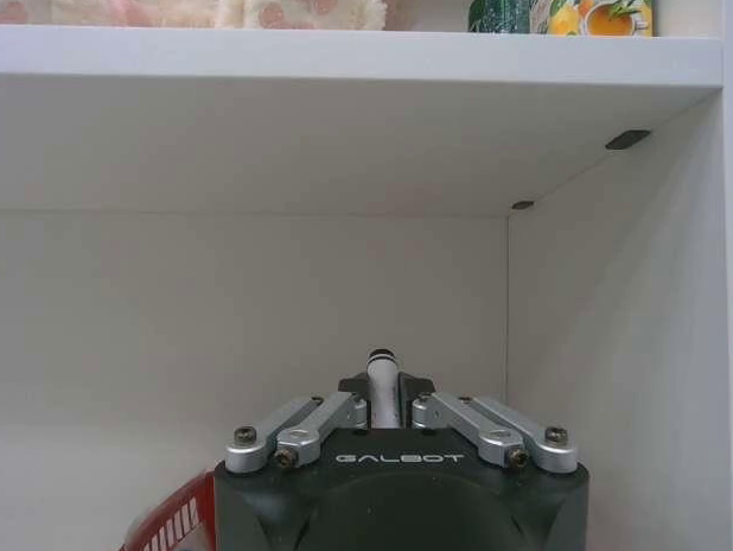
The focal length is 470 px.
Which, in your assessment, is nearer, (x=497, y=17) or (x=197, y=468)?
(x=497, y=17)

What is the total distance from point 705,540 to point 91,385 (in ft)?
1.32

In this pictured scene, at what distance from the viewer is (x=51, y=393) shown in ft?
1.22

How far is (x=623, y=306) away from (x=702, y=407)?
6.2 centimetres

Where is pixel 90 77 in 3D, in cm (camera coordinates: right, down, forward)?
(-9.5, -6.8, 15.8)

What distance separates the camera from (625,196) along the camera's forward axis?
0.22 meters

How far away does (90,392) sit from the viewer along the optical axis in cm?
37.3

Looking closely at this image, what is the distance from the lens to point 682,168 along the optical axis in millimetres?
178

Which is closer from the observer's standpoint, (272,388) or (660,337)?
(660,337)

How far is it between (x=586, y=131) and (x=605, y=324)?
96 mm

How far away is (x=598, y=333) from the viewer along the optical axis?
238 mm

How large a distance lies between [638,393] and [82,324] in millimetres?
393

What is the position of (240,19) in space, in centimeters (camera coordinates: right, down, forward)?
(-5.1, -10.3, 18.6)

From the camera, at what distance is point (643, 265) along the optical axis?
20.1 centimetres

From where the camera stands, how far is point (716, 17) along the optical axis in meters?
0.16

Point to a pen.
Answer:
[381,385]

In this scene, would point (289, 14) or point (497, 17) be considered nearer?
point (289, 14)

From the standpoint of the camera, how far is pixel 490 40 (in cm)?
15.7
